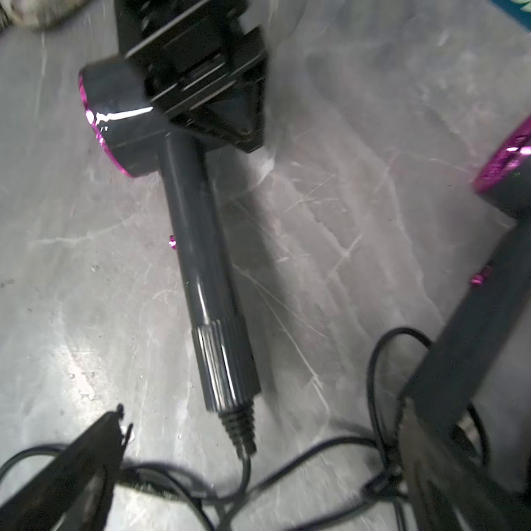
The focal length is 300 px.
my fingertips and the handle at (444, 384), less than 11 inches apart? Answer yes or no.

yes

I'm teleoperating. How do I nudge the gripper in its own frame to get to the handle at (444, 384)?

4.7 inches to the right; 2.4 inches down; 2.9 inches forward

